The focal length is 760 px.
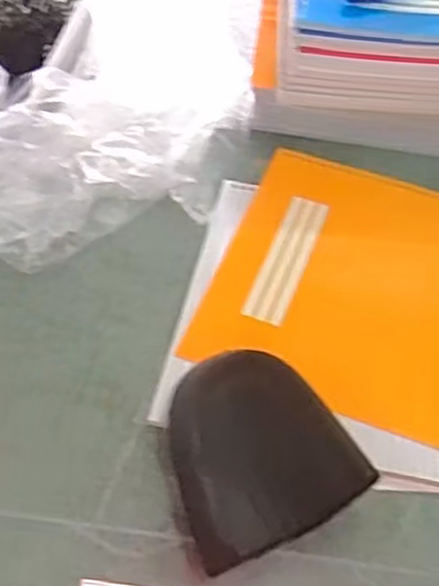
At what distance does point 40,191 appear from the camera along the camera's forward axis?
0.513 m

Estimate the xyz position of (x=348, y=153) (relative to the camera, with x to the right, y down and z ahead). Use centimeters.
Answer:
(10.4, -11.2, 60.0)

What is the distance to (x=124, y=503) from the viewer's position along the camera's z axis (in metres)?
0.426

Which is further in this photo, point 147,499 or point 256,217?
point 256,217

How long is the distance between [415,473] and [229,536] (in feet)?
0.378

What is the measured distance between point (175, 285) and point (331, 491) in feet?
0.565

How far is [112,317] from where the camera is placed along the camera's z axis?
0.497 metres

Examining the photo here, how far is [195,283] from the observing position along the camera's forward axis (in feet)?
1.654

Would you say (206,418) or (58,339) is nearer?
(206,418)

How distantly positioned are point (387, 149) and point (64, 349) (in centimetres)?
29.8

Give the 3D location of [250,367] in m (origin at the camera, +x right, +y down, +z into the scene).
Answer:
(0.018, 0.041, 0.430)

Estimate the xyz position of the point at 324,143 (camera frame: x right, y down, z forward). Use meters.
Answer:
(0.085, -0.121, 0.605)

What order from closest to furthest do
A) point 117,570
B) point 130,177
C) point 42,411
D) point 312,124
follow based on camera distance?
point 117,570
point 42,411
point 130,177
point 312,124

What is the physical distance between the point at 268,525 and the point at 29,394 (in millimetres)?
165

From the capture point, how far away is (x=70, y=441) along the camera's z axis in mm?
448

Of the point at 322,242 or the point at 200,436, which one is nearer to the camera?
the point at 200,436

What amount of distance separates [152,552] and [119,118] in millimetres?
299

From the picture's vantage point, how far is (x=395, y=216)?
0.535 meters

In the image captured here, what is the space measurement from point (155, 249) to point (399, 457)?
21.1 cm

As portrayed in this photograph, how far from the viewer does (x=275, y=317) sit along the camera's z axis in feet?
1.606

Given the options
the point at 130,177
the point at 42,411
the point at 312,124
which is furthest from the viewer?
the point at 312,124

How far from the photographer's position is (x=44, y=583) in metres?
0.402

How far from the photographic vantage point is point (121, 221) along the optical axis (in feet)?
1.752
